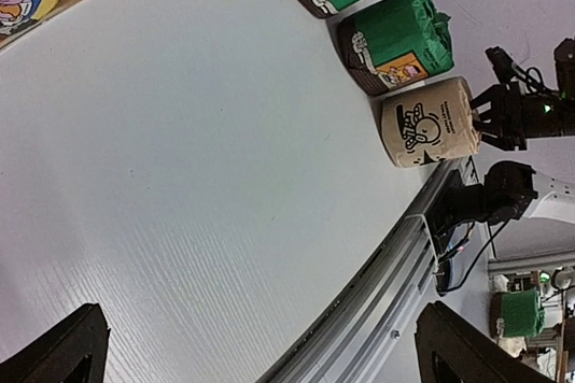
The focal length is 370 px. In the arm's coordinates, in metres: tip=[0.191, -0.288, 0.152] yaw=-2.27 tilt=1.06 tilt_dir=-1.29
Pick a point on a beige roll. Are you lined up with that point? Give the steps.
Beige roll: pixel (428, 128)
Going straight down, the gripper lands at: (92, 292)
Gap right in the picture ≈ 0.356 m
Gap up in the picture ≈ 0.189 m
Picture right, in the arm's axes = (cos(yaw), sin(yaw)) = (cos(-2.27), sin(-2.27)) = (-0.644, -0.765)
Picture up, in the arm's axes = (-sin(yaw), cos(yaw)) = (0.765, -0.644)
Move = gap right × picture right + gap up × picture up = 0.356 × (-0.644, -0.765) + 0.189 × (0.765, -0.644) = (-0.085, -0.394) m
Target = tip + move = (0.191, -0.288) + (-0.085, -0.394) = (0.106, -0.682) m
Length of the move = √((-0.085)² + (-0.394)²) = 0.403 m
Lined up (within 0.02 m)? 0.403 ≥ 0.02, so no
